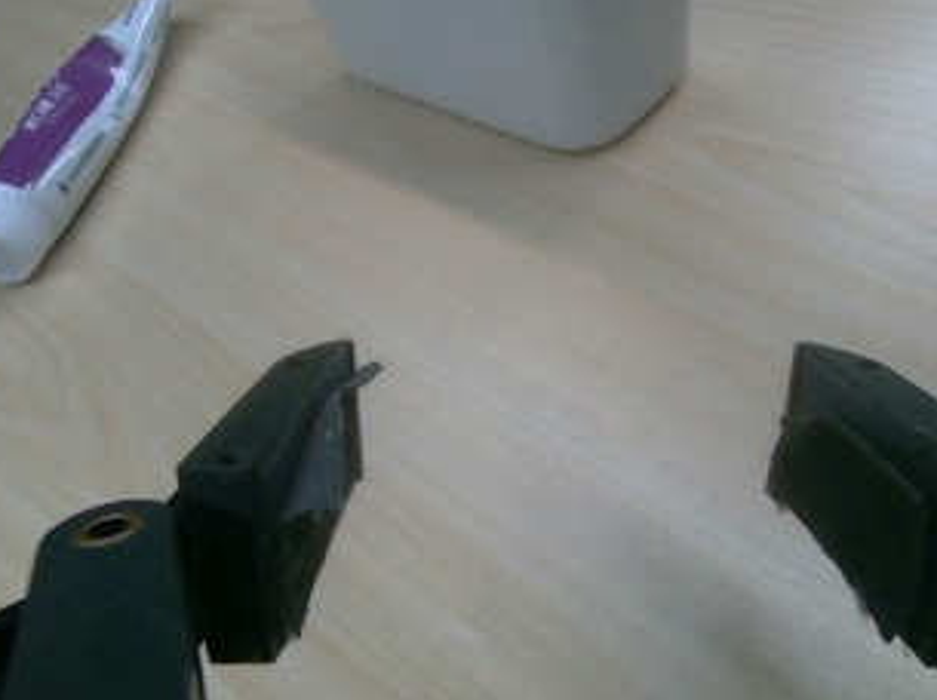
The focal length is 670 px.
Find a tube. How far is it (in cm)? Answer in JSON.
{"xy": [47, 167], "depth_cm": 24.7}
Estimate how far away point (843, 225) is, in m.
0.186
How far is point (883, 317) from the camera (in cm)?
16.7
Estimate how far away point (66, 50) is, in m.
0.358
